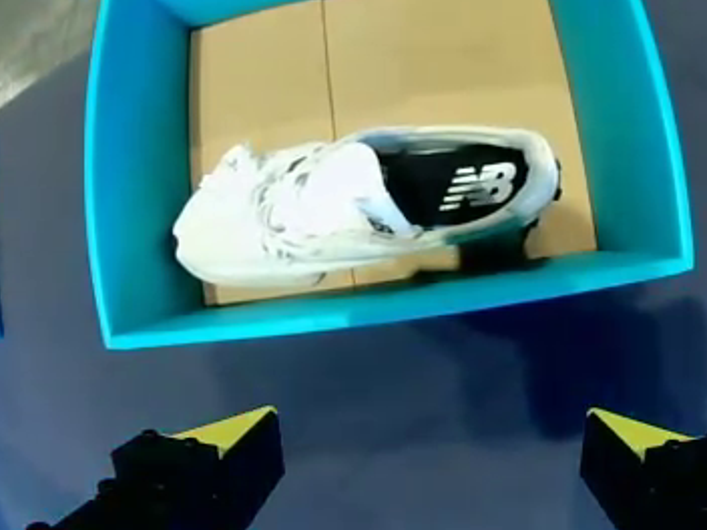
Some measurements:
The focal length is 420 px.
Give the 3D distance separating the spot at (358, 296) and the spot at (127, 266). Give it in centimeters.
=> About 17.1 cm
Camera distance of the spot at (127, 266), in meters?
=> About 0.278 m
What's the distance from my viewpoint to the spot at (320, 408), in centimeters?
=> About 37.1 cm
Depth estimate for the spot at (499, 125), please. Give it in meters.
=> About 0.326 m
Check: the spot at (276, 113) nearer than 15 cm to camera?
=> No
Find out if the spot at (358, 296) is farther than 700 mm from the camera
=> No
